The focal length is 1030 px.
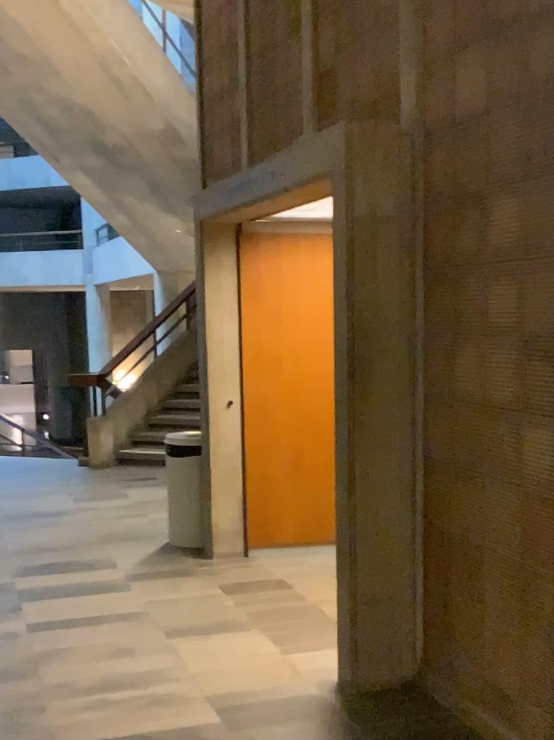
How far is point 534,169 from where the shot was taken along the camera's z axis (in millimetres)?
3286

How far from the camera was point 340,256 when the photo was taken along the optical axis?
412 centimetres

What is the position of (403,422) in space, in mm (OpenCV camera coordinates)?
(507, 210, 4104)

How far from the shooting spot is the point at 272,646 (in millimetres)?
4749

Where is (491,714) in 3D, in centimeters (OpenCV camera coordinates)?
(77, 124, 361)

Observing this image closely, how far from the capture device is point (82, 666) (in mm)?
4473

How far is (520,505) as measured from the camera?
342cm

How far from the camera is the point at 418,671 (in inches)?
163

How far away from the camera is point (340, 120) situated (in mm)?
4672

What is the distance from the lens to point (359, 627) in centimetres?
413

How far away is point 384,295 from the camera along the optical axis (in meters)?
4.04

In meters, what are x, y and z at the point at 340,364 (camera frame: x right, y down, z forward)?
(0.26, -0.02, 4.14)

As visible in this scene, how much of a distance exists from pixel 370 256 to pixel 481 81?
31.5 inches
